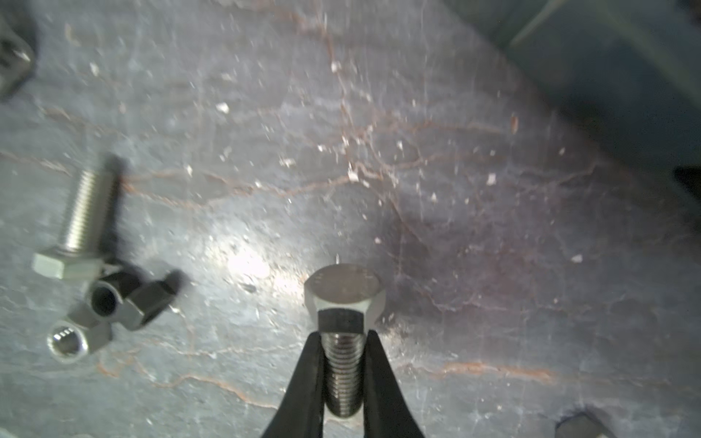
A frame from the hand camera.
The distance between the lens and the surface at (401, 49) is 11 centimeters.
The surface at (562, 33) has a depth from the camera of 8 centimeters.
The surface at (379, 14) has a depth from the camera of 11 centimeters.
